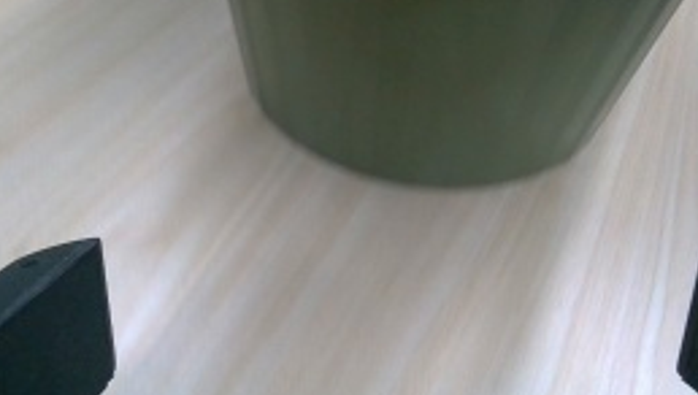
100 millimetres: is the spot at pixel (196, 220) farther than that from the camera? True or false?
True.

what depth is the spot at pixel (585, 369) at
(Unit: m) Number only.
0.179

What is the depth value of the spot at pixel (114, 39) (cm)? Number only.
27.4

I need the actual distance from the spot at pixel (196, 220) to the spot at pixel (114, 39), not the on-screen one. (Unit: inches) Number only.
4.6

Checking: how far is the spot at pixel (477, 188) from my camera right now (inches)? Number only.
8.8

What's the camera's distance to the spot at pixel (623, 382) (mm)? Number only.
176

